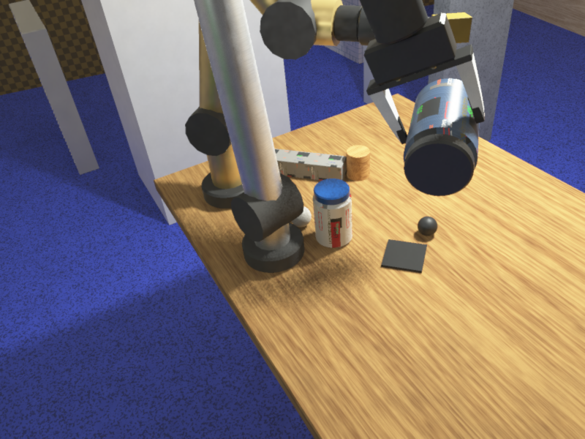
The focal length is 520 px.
Estimate the true distance between the cylinder near 358,162 and the jar near 442,140. Answer in metres.
0.602
Estimate the true distance between the surface at 511,115 and the surface at 284,192. Answer in metres.
2.073
Estimate the true distance between the box near 311,164 and the surface at 283,151. Answer in metres.
0.086
Estimate the true distance between the surface at 153,224 and the surface at 276,261. Answer in metres.
1.352
Estimate the true distance between the surface at 292,165 and the surface at 28,168. Answer in metres.
1.971
